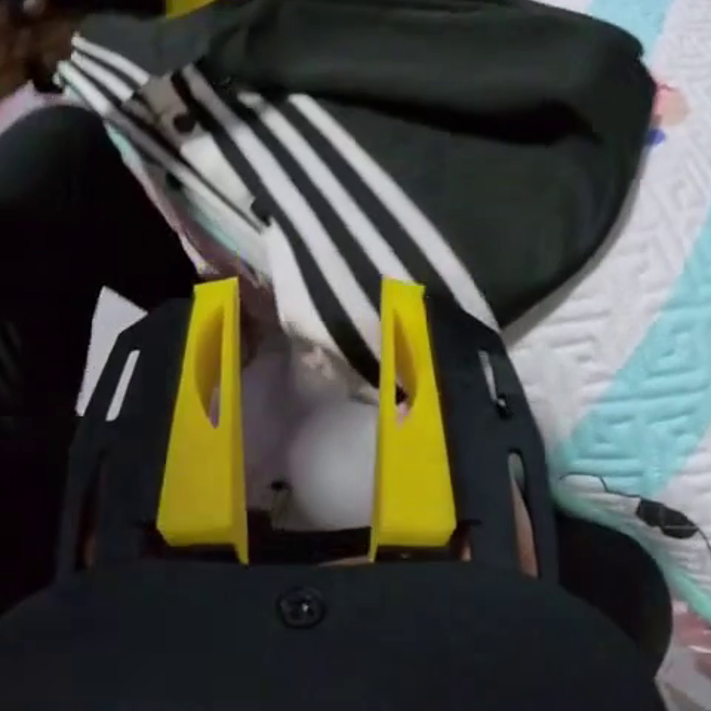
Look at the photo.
the surface at column 599, row 482 depth (from camera)	18.5 centimetres
range the surface at column 658, row 495 to the surface at column 446, row 454	17.0 centimetres
depth reading for the surface at column 590, row 371	18.7 centimetres
the surface at column 446, row 454 z-depth	7.7 centimetres
the surface at column 616, row 393 depth	18.3 centimetres
Euclidean the surface at column 590, row 371–the surface at column 615, row 73	15.6 centimetres
measured depth of the surface at column 615, row 73	16.8 centimetres
dist the surface at column 599, row 482 to the surface at column 616, row 393	4.3 centimetres
